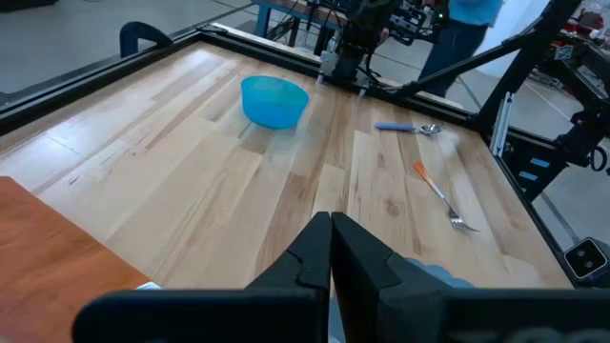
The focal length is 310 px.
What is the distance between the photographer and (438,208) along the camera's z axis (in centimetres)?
46.3

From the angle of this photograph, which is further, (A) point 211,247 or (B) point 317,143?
(B) point 317,143

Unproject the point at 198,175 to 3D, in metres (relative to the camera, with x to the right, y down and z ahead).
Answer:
(-0.136, 0.001, 0.385)

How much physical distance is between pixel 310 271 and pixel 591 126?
936 mm

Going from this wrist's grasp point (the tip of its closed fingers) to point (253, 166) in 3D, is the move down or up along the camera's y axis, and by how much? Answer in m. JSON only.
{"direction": "up", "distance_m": 0.031}

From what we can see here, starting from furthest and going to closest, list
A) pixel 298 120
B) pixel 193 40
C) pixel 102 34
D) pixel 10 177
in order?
pixel 102 34
pixel 193 40
pixel 298 120
pixel 10 177

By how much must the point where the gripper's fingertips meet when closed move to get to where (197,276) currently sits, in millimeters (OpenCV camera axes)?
(-110, 74, 172)

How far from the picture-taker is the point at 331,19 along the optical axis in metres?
1.641

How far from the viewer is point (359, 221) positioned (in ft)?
1.298

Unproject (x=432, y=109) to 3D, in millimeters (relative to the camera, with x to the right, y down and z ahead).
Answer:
(305, -161, 752)

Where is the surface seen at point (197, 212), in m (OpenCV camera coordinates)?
(-0.120, 0.042, 0.339)

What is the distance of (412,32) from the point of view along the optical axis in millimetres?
576

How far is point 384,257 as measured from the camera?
2.81 inches

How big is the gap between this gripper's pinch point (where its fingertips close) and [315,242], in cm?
3.1

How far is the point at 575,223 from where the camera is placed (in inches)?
81.19

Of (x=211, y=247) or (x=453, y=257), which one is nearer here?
(x=211, y=247)

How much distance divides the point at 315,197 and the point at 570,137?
736 mm

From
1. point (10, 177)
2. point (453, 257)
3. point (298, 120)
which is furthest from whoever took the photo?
point (298, 120)

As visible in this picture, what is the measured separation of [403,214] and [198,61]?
1.712ft

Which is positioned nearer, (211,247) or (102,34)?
(211,247)

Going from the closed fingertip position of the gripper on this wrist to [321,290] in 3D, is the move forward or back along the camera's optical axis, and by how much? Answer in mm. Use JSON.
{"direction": "back", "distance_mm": 53}

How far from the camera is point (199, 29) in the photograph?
0.766 metres

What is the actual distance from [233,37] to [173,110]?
0.400 meters

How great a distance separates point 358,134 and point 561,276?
0.369 meters

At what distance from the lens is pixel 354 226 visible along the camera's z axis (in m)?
0.092

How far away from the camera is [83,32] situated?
2713mm

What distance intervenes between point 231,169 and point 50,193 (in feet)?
0.626
